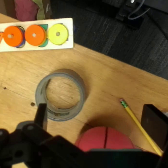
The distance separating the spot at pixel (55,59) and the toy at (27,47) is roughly 6 cm.
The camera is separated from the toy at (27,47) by 33 cm.
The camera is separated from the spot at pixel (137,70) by 35 cm.
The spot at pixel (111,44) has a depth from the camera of 122 cm.
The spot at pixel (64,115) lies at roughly 33 cm from the camera.
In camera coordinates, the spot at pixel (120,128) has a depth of 37 cm.
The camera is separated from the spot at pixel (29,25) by 32 cm.
